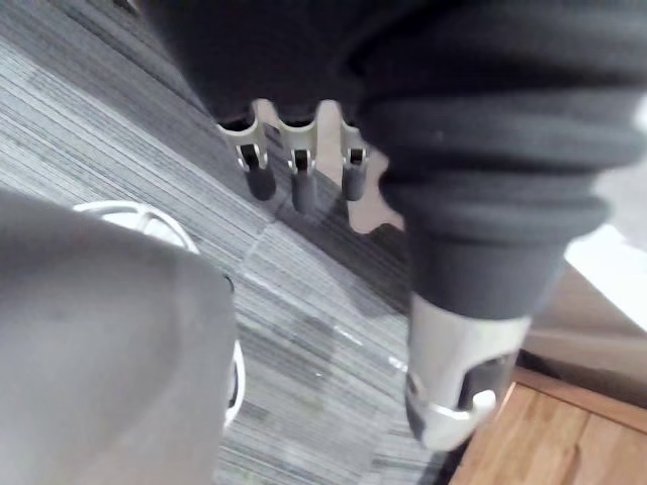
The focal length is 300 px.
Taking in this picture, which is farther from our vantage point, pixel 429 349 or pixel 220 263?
pixel 220 263

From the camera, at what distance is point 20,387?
11.1 cm

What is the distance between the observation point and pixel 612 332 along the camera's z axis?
14.80 inches

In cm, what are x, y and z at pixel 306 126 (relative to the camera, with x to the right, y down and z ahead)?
(-1.0, -5.1, 12.4)

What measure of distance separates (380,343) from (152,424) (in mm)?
572

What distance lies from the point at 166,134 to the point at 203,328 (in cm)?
44.6

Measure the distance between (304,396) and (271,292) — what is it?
0.226 meters

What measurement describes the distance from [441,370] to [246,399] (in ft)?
1.969

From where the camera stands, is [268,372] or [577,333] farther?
[268,372]

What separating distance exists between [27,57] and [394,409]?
912mm

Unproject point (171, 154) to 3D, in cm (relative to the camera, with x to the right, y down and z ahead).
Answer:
(-26.9, -16.3, 51.1)

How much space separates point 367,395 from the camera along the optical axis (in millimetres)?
671

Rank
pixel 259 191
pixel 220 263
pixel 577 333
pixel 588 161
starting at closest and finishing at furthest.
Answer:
pixel 588 161 → pixel 259 191 → pixel 577 333 → pixel 220 263

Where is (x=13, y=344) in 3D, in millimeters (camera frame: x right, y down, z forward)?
(-121, 35, 115)

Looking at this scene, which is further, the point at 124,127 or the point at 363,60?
the point at 124,127

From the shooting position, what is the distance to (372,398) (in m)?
0.677

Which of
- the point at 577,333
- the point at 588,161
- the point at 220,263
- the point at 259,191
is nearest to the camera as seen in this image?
the point at 588,161

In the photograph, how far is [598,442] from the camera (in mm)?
507

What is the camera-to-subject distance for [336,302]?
63.3 cm

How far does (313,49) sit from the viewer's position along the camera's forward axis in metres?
0.060

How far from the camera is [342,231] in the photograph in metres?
0.630

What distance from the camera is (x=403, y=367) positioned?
70.2 cm

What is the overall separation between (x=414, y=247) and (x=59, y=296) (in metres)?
0.150
